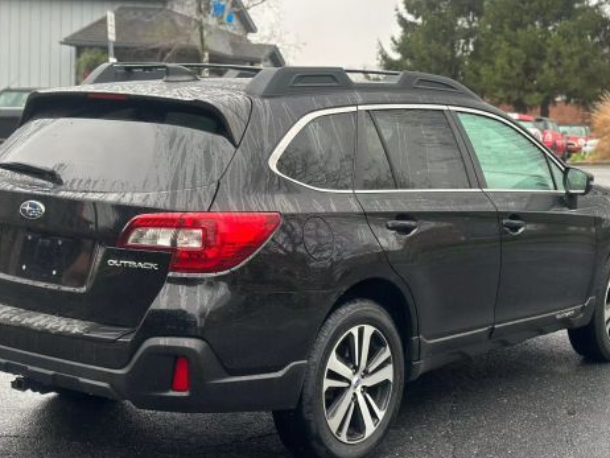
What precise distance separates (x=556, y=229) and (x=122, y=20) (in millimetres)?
34605

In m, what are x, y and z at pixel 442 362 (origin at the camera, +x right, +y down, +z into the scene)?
(0.67, 0.64, 5.29)

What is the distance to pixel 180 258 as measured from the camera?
13.5ft

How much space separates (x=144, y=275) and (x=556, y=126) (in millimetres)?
38476

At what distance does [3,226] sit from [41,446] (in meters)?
1.04

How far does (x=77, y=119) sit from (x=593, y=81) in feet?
192

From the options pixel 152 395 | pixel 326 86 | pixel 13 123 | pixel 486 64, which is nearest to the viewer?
pixel 152 395

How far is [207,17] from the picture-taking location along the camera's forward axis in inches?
1321

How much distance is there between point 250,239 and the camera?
166 inches

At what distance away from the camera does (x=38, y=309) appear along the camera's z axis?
14.5ft

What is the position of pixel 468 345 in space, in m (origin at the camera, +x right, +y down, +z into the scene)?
(0.80, 0.57, 5.41)

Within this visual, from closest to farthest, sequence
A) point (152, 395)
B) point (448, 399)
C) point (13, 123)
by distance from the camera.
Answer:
point (152, 395) → point (448, 399) → point (13, 123)

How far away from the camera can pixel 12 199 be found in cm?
452

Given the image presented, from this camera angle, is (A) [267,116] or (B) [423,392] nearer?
(A) [267,116]

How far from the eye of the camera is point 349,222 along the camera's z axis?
4.62 m

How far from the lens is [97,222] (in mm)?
4242

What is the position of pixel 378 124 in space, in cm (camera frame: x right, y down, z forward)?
(34, -48, 505)

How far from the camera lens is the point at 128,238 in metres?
4.18

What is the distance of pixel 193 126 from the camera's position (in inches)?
174

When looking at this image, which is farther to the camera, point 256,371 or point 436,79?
point 436,79

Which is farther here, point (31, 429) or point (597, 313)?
point (597, 313)

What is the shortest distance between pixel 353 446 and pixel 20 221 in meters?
1.69

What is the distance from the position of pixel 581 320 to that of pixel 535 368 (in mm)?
467
